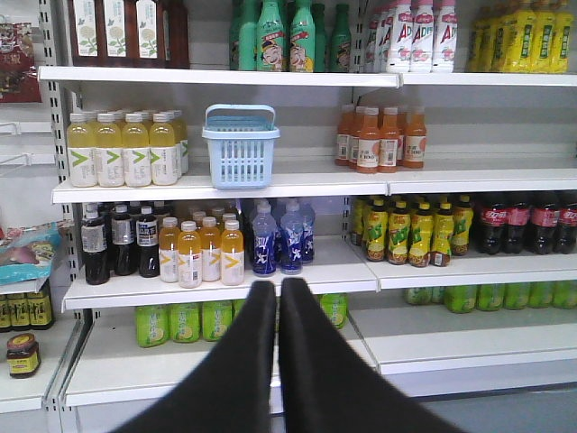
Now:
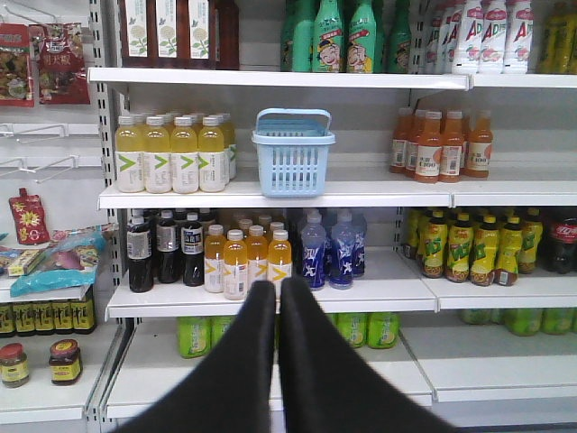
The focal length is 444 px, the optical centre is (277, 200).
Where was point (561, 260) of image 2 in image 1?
[490, 242]
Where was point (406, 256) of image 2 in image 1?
[353, 243]
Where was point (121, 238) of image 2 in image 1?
[76, 233]
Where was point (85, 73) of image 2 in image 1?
[35, 72]
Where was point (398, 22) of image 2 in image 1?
[339, 24]
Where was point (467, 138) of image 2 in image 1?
[404, 132]
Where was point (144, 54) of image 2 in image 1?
[94, 53]
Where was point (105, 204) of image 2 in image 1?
[59, 198]
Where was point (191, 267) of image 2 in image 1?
[147, 259]
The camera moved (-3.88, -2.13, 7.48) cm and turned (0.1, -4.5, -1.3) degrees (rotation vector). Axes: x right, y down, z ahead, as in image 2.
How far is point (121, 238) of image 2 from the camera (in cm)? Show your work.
Match in image 1: (76, 233)
Lens distortion: small
With the camera's turn undone = (76, 233) rotated by (-0.1, 4.5, 1.3) degrees = (116, 229)
Shift in y = 229 - 238 = -9 px, too small to triangulate
Estimated depth ≈ 143.4 cm
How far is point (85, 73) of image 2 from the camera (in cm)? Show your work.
Match in image 1: (35, 72)
Lens distortion: small
With the camera's turn undone = (35, 72) rotated by (-0.1, 4.5, 1.3) degrees = (81, 73)
Shift in x = 81 - 85 = -4 px, too small to triangulate
Estimated depth ≈ 127.5 cm
